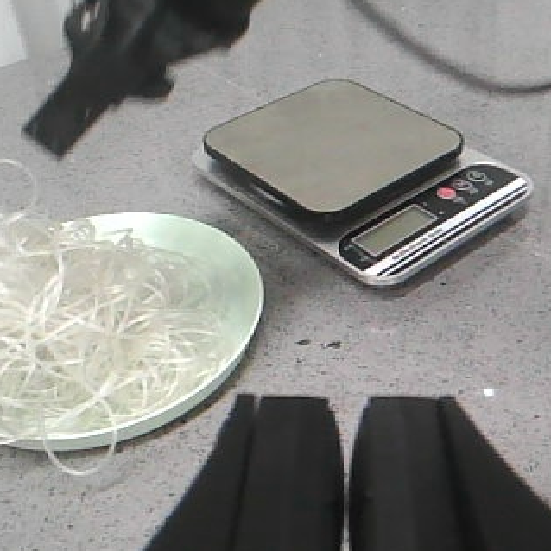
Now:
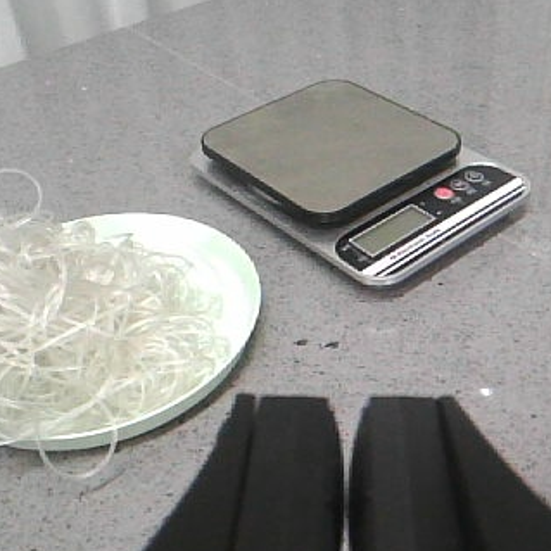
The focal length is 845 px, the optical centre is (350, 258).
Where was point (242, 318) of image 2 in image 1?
[244, 318]
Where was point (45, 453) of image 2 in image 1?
[50, 452]
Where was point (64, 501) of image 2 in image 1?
[66, 501]
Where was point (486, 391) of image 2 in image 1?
[488, 391]
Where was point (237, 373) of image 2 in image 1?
[239, 373]
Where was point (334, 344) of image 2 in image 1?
[336, 344]
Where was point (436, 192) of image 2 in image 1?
[438, 192]
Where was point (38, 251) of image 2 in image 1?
[36, 247]
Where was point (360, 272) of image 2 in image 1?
[362, 271]
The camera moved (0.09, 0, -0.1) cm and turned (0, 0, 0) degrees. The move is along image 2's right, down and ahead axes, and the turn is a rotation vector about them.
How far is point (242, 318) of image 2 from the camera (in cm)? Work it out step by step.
Match in image 1: (244, 318)
Lens distortion: small
With the camera's turn undone = (244, 318) rotated by (0, 0, 0) degrees = (244, 318)
Shift in x = 244 - 242 = 2 px, too small to triangulate
Depth ≈ 46.6 cm
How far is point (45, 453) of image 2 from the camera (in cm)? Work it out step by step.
Match in image 1: (50, 452)
Lens distortion: small
With the camera's turn undone = (50, 452) rotated by (0, 0, 0) degrees = (50, 452)
Shift in x = 50 - 45 = 5 px, too small to triangulate
Depth ≈ 41.6 cm
